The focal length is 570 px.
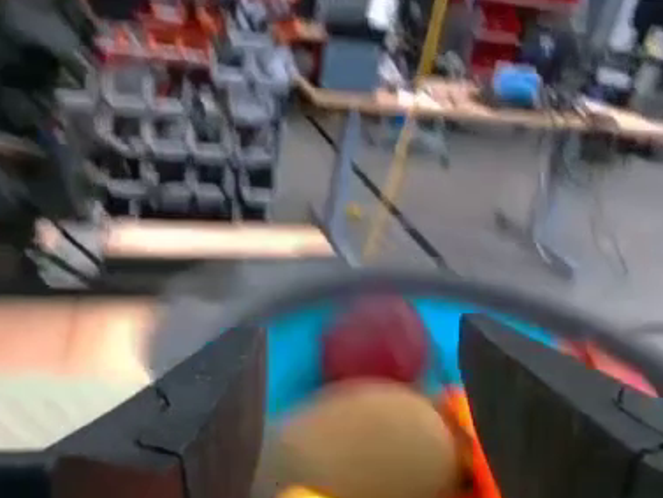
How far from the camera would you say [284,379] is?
0.715 ft

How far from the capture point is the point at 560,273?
270.6cm

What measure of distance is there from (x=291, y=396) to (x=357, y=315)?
1.59 inches

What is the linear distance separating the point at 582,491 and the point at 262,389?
0.051 m

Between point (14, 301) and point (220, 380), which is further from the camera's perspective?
point (14, 301)

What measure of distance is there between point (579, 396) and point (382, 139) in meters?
4.149

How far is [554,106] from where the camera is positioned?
2.536m

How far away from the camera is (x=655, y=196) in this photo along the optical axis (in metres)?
4.097

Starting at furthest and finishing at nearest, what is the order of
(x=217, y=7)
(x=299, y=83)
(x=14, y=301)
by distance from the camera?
(x=299, y=83), (x=217, y=7), (x=14, y=301)

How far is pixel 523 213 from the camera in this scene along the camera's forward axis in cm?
336.6

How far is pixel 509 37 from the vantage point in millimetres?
4097

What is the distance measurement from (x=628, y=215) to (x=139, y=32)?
3.139 metres

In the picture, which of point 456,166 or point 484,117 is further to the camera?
point 456,166

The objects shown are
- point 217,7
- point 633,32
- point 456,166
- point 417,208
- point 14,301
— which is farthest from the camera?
point 633,32

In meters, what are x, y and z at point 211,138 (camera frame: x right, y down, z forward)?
(-0.457, -0.421, 2.113)

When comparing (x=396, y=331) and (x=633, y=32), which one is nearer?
(x=396, y=331)

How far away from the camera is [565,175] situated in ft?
9.077

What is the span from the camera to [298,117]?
14.292ft

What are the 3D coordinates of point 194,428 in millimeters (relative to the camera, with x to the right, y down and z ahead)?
(-15, 20, 62)

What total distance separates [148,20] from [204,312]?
6.444ft

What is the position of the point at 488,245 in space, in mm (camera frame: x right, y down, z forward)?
(780, -19, 2864)

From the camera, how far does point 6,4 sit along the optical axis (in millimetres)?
370

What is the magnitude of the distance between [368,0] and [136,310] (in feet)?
11.003
